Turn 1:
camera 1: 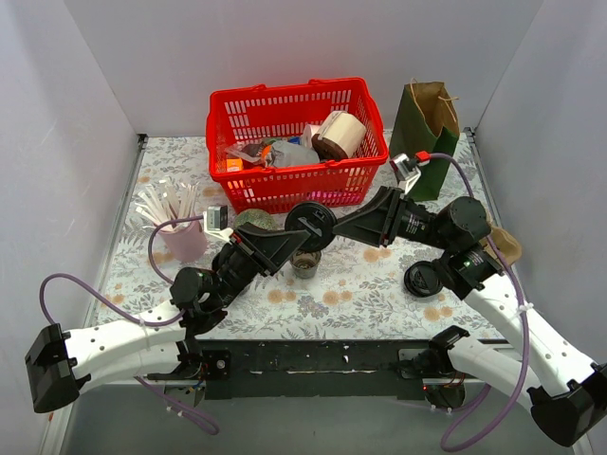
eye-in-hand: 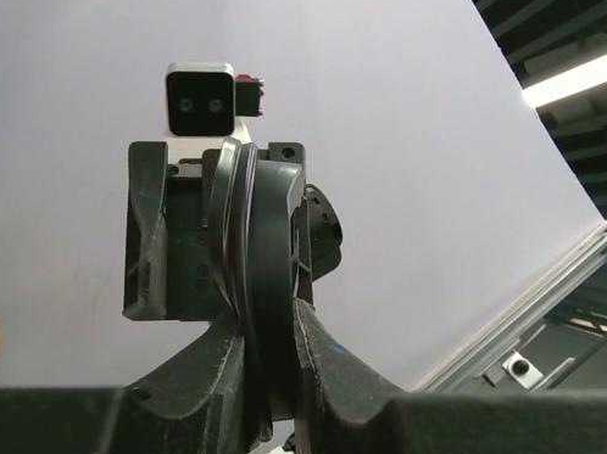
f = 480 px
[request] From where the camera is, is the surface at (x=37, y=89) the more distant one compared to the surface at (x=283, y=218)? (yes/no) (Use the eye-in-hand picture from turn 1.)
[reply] yes
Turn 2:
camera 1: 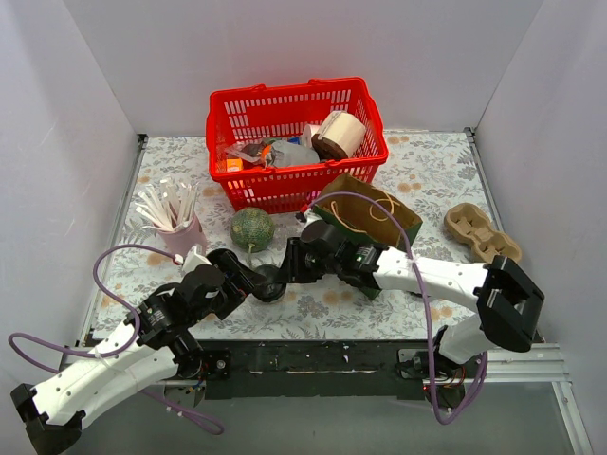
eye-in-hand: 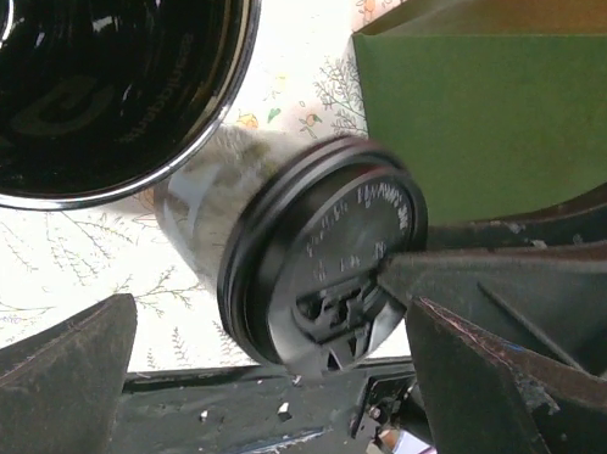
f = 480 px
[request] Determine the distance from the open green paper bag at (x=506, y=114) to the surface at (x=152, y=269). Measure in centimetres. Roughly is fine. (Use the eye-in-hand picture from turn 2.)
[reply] Estimated: 22 centimeters.
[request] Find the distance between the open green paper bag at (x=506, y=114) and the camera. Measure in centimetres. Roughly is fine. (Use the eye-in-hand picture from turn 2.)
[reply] Around 29 centimeters.
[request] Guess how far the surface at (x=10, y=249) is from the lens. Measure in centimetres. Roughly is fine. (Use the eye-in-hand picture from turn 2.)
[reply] Looks like 20 centimeters.
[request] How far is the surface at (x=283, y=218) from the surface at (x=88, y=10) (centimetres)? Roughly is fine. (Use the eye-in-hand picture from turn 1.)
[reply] Looks like 73 centimeters.
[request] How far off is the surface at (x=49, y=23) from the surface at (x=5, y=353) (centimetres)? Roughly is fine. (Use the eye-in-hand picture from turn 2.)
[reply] Just about 11 centimeters.
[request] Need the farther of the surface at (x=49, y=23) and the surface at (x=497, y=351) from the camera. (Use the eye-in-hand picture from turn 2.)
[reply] The surface at (x=49, y=23), I'd say.
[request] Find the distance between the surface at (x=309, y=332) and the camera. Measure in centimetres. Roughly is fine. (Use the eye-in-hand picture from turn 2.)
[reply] Estimated at 16 centimeters.
